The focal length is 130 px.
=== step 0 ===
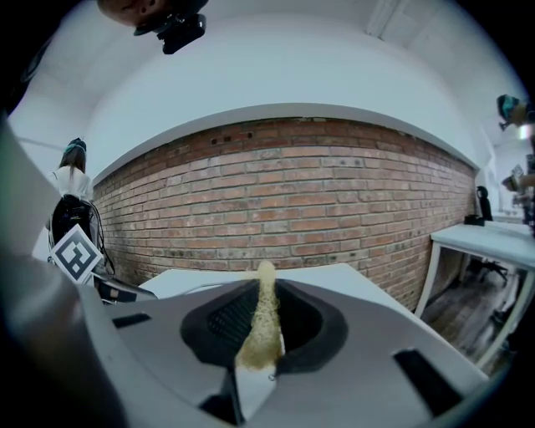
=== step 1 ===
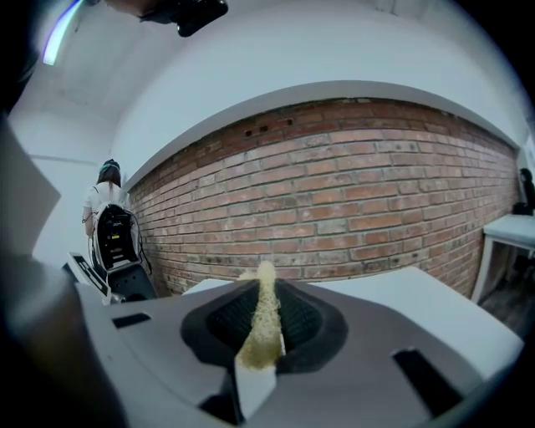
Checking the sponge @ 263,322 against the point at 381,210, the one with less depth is the sponge @ 263,322.
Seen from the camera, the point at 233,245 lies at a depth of 56 cm.
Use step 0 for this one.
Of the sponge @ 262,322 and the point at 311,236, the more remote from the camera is the point at 311,236.
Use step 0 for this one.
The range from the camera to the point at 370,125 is 52 cm.
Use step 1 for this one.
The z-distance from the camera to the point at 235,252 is 56 cm.
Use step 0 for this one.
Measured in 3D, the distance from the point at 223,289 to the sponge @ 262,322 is 5 cm.
